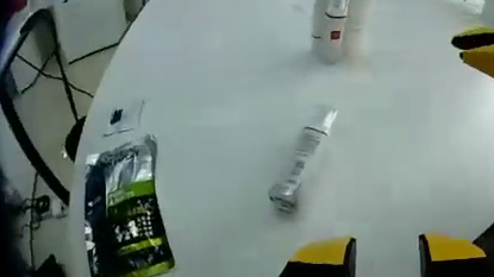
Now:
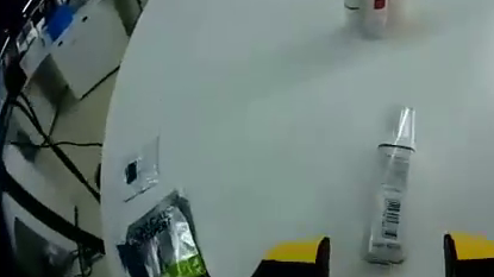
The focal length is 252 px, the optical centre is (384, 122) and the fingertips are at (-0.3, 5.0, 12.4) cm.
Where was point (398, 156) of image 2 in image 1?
[314, 136]
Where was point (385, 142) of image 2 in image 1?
[308, 126]
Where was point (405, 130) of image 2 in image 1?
[327, 122]
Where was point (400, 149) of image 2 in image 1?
[317, 132]
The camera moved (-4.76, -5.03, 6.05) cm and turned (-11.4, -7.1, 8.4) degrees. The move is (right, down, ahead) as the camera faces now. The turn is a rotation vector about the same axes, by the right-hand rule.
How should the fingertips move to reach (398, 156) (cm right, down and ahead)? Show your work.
Match in image 1: (314, 136)
Lens distortion: small
Corrected for the turn = (314, 136) rotated by (11.4, 7.1, -8.4) degrees = (345, 94)
Shift in y = 94 − 156 = -62 px
Pixels from centre = 94 − 122 = -28 px
Depth = (focal length × move down − pixels from centre × move ahead) ÷ shift = (252 × (-5.03) − (-28) × 6.05) ÷ (-62) = (-1267.56 − (-169.4)) ÷ (-62) = -1098.16 ÷ (-62) = 17.7 cm
Right of the camera = (x − centre x) × depth ÷ focal length = (398 − 384) × 17.7 ÷ 252 = 1.0 cm
Down from the camera = (y − centre y) × depth ÷ focal length = (156 − 122) × 17.7 ÷ 252 = 2.4 cm
From the fingertips = (right, down, depth) − fingertips = (1.0, 2.4, 17.7) − (-0.3, 5.0, 12.4) = (1.3, -2.6, 5.3) cm
If I closed now, would that point be between the fingertips? no
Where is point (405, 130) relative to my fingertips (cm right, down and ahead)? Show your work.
Match in image 1: (327, 122)
Lens distortion: small
Corrected for the turn = (327, 122) rotated by (11.4, 7.1, -8.4) degrees = (355, 78)
Shift in y = 78 − 130 = -52 px
Pixels from centre = 78 − 122 = -44 px
Depth = (focal length × move down − pixels from centre × move ahead) ÷ shift = (252 × (-5.03) − (-44) × 6.05) ÷ (-52) = (-1267.56 − (-266.2)) ÷ (-52) = -1001.36 ÷ (-52) = 19.3 cm
Right of the camera = (x − centre x) × depth ÷ focal length = (405 − 384) × 19.3 ÷ 252 = 1.6 cm
Down from the camera = (y − centre y) × depth ÷ focal length = (130 − 122) × 19.3 ÷ 252 = 0.6 cm
From the fingertips = (right, down, depth) − fingertips = (1.6, 0.6, 19.3) − (-0.3, 5.0, 12.4) = (1.9, -4.4, 6.9) cm
If I closed now, would that point be between the fingertips? no
